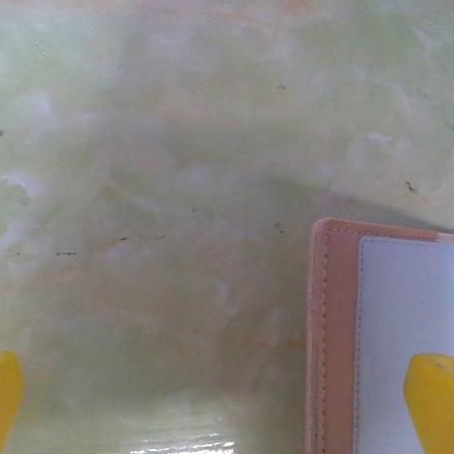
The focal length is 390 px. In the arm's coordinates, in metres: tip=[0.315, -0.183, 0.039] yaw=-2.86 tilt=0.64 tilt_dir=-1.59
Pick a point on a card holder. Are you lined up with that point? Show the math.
Card holder: at (397, 294)
Spot straight below the gripper: (195, 331)
Gap right in the picture ~ 0.068 m
Gap up in the picture ~ 0.011 m
Picture right, in the arm's axes = (cos(yaw), sin(yaw)) = (cos(-2.86), sin(-2.86)) = (-0.961, -0.278)
Picture up, in the arm's axes = (-sin(yaw), cos(yaw)) = (0.278, -0.961)
Move = gap right * picture right + gap up * picture up = 0.068 * (-0.961, -0.278) + 0.011 * (0.278, -0.961) = (-0.062, -0.029) m
Target = tip + move = (0.315, -0.183) + (-0.062, -0.029) = (0.253, -0.212) m
Distance to move = sqrt((-0.062)**2 + (-0.029)**2) = 0.068 m
Lined up (within 0.02 m)? 0.068 >= 0.02, so no
